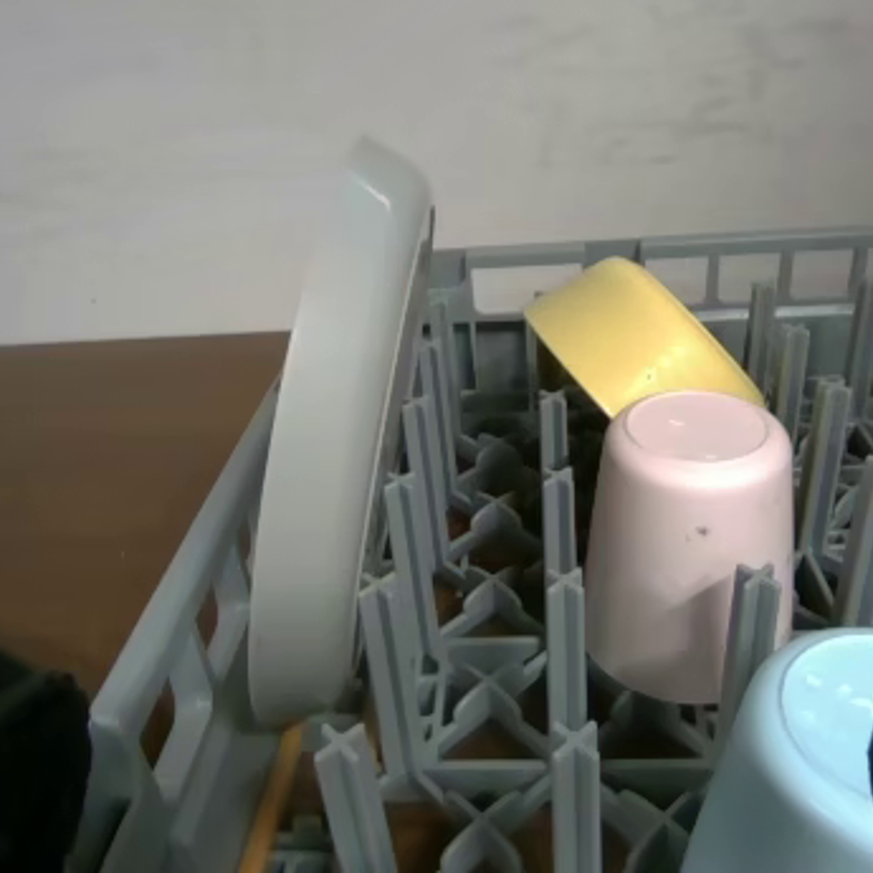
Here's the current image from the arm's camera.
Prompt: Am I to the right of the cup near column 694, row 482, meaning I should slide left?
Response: Nope.

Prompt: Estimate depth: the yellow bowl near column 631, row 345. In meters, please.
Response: Approximately 0.307 m.

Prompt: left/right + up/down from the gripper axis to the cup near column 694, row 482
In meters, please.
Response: 0.064 m right, then 0.049 m down.

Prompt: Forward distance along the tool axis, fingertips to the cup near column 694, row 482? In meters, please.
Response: Approximately 0.144 m.

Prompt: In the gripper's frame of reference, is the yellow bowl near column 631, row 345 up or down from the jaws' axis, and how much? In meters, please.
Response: 0.032 m down.

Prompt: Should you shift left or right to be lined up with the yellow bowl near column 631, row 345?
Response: Right.

